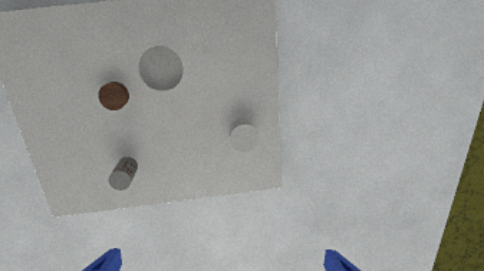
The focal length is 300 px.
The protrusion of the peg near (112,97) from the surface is 0.3 in.
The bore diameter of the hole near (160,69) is 1.1 in.
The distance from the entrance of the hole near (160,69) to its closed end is 0.2 in.
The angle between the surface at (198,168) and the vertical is 90°.
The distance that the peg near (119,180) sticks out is 1.0 in.
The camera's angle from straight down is 20°.
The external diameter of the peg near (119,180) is 0.6 in.
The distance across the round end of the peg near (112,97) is 0.7 in.
